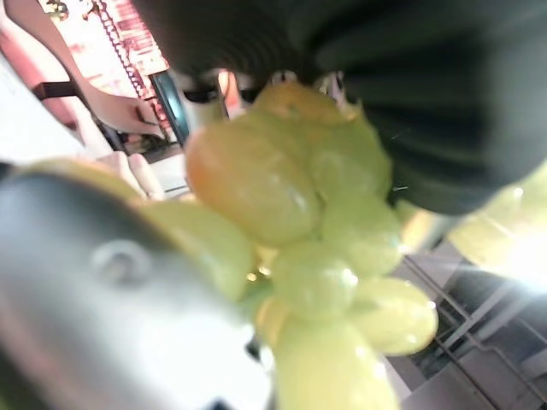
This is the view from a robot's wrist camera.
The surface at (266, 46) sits 6 cm from the camera.
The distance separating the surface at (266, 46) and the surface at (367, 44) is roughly 2 cm.
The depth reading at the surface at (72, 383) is 5 cm.
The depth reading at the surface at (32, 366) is 5 cm.
